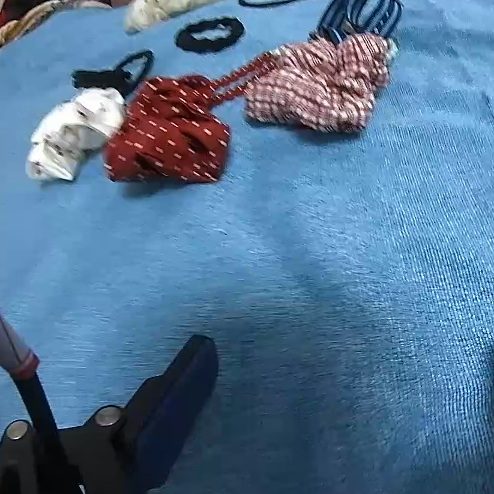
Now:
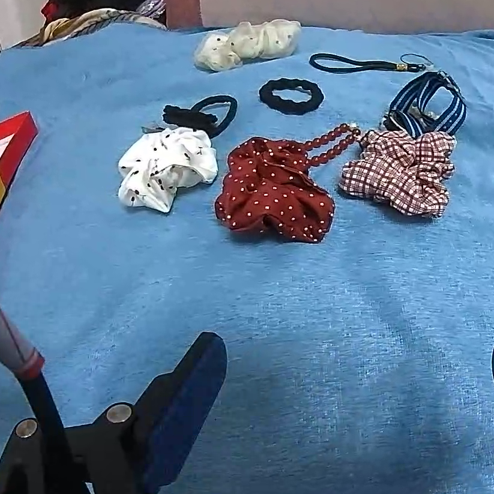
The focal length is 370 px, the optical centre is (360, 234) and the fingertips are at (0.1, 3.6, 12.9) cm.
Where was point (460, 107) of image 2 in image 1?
[392, 5]
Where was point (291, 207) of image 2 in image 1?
[172, 142]
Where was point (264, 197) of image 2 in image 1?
[139, 135]
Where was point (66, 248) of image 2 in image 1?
out of view
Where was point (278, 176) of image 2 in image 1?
[161, 110]
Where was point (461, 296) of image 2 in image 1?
[399, 225]
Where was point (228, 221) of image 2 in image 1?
[110, 172]
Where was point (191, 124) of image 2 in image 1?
[101, 84]
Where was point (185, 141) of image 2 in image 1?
[85, 100]
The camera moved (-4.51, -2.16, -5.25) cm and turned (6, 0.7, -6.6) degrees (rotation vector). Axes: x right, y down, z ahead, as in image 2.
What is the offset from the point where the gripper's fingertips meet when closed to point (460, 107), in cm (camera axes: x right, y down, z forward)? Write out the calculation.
In image 1: (392, 5)
Lens distortion: large, but it mostly cancels out here
Corrected for the turn = (392, 5) rotated by (-6, -0.7, 6.6) degrees = (408, 60)
Parallax in x = 408 - 460 = -52 px
Pixels from centre = 408 - 360 = 48 px
Depth = (focal length · move right - pixels from centre · move ahead) / parallax = (370 · (-4.51) - 48 · (-5.25)) / (-52) = (-1668.7 - (-252)) / (-52) = -1416.7 / (-52) = 27.2 cm
Right of the camera ≈ 7.9 cm
Down from the camera ≈ -10.1 cm
From the fingertips = (right, down, depth) - fingertips = (7.9, -10.1, 27.2) - (0.1, 3.6, 12.9) = (7.8, -13.7, 14.3) cm
Between the fingers? no
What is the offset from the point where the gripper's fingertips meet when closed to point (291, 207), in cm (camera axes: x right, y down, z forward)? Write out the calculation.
In image 1: (172, 142)
Lens distortion: too large to triangulate
Estimated depth ≈ 20.8 cm
Right of the camera = (x - centre x) · depth / focal length = (291 - 360) · 20.8 / 370 = -3.9 cm
Down from the camera = (y - centre y) · depth / focal length = (207 - 234) · 20.8 / 370 = -1.5 cm
From the fingertips = (right, down, depth) - fingertips = (-3.9, -1.5, 20.8) - (0.1, 3.6, 12.9) = (-4.0, -5.1, 7.9) cm
Between the fingers? no
